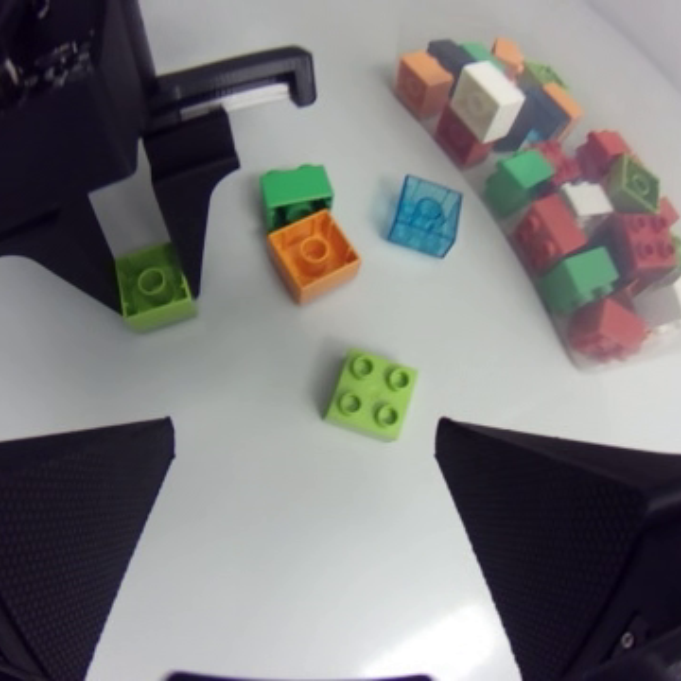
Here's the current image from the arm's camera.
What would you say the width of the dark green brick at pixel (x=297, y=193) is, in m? 0.034m
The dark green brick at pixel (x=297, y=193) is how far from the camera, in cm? 19.1cm
